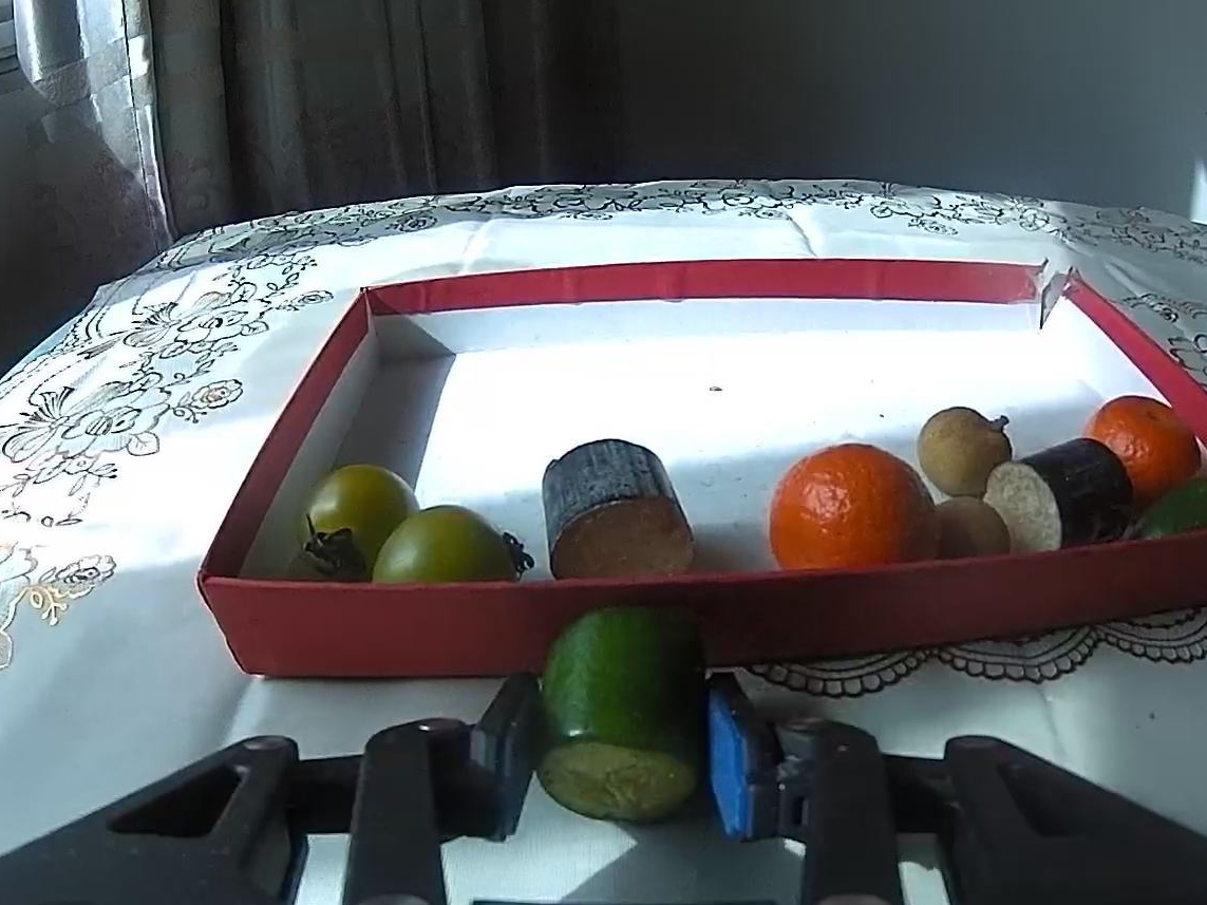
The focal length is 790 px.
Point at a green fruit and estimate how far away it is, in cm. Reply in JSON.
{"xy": [625, 671], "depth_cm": 13.6}
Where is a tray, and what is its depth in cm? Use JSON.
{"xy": [737, 365], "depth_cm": 30.2}
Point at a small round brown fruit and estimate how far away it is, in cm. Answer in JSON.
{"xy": [960, 447], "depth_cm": 22.3}
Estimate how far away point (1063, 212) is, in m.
0.55
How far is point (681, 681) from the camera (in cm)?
13.9
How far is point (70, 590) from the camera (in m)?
0.21
